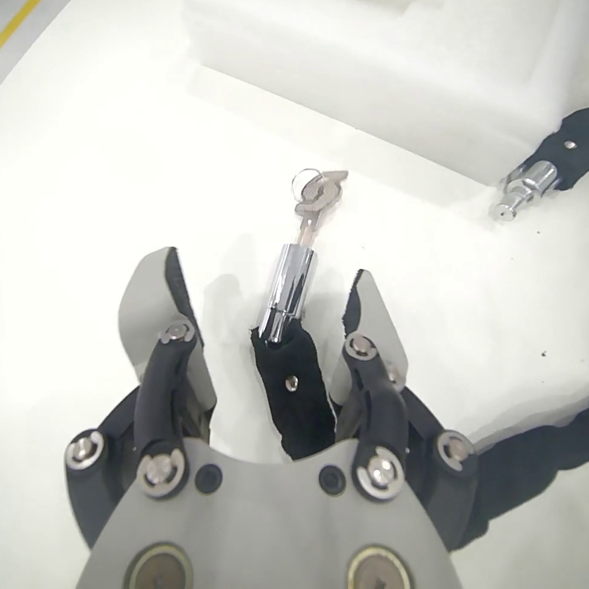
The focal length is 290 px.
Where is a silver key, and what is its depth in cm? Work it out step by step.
Location: (321, 192)
Edge pixels: (301, 194), (326, 210)
Size in the image = sqrt((326 - 301)^2 + (210 - 194)^2) = 30 px
Physical size ≈ 1.7 cm
Depth = focal length * physical size / size in the image = 290 * 1.7 / 30 = 16.4 cm
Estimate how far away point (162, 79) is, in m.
0.191
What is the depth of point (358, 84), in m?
0.143
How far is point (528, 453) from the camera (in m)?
0.121
